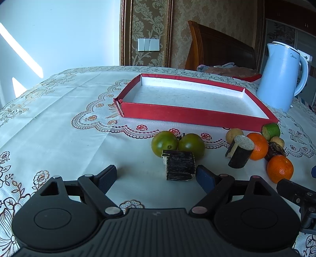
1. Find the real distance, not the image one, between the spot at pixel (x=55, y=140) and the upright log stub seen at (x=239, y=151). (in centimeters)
approximately 27.1 centimeters
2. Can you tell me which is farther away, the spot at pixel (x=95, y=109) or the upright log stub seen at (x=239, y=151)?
the spot at pixel (x=95, y=109)
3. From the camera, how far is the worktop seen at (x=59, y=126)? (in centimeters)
approximately 22.9 centimeters
